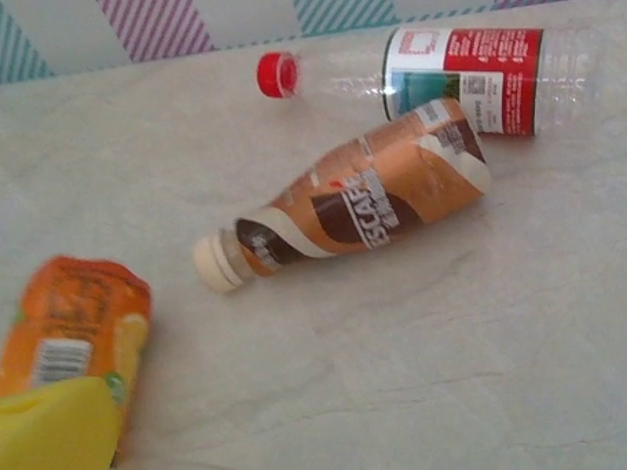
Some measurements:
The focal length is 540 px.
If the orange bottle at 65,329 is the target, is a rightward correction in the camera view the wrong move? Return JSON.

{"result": "yes"}

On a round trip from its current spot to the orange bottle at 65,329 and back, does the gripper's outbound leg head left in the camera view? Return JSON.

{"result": "yes"}

